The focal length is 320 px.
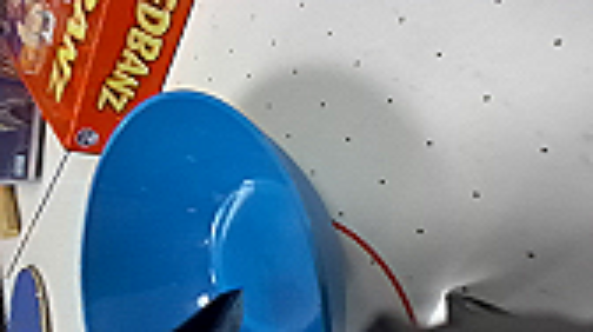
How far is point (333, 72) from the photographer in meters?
0.14

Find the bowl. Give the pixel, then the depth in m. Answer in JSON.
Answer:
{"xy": [202, 220], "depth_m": 0.190}

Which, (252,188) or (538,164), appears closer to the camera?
(538,164)

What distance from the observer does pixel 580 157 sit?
9.4 cm

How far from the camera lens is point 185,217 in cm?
18.6

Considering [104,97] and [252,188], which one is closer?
[252,188]

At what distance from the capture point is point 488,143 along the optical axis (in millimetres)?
108

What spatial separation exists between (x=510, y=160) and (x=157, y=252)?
178 mm

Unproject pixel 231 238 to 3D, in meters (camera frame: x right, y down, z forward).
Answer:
(-0.037, 0.042, 0.184)

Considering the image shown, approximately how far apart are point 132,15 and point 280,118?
13.4 cm

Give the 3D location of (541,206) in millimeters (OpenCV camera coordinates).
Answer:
(77, 13, 99)

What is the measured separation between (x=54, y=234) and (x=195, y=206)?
326mm

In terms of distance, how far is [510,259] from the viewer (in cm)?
10.3

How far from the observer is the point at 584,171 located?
3.68 inches

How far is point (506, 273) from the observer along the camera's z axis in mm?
104

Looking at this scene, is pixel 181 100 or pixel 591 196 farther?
pixel 181 100

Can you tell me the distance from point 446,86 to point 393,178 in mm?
39

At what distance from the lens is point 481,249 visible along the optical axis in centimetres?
10.8
